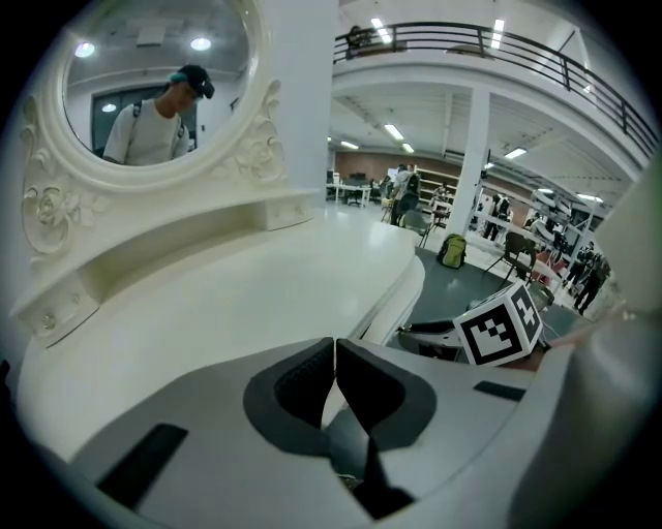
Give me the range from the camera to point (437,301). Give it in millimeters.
1240 millimeters
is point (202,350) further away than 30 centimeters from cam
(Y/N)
N
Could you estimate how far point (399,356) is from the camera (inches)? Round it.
3 inches
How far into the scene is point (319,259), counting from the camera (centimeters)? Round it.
26 centimeters
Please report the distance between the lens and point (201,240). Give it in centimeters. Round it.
30 centimeters
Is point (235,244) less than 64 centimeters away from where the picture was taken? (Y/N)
Y
